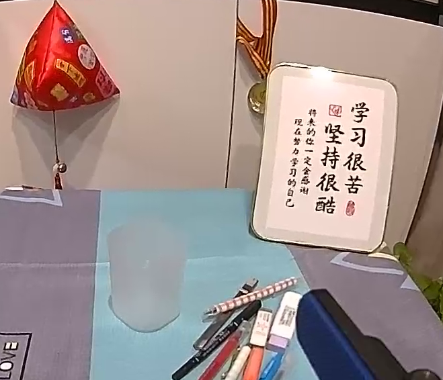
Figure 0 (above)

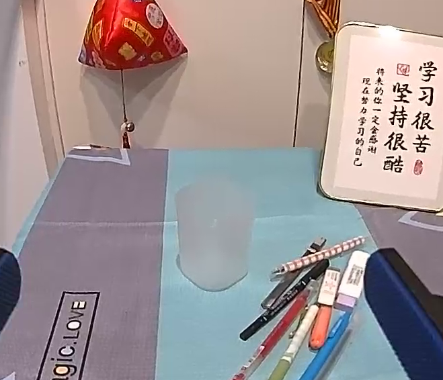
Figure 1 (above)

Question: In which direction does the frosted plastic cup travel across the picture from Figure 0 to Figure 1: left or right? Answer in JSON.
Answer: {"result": "right"}

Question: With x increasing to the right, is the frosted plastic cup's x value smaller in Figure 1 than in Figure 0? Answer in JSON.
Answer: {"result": "no"}

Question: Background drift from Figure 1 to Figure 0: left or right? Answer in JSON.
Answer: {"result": "left"}

